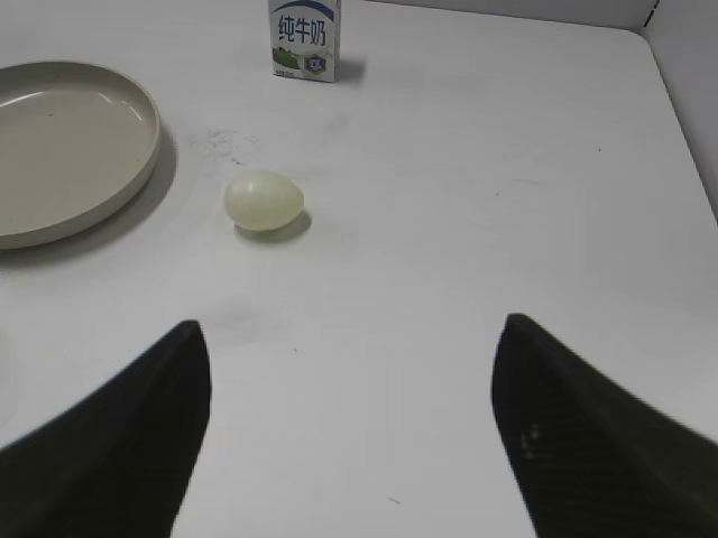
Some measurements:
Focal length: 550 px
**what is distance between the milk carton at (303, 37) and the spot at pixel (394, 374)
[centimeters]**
approx 33.3 centimeters

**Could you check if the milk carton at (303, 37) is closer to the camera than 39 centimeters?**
no

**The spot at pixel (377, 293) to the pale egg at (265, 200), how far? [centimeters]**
They're about 10.2 centimeters apart.

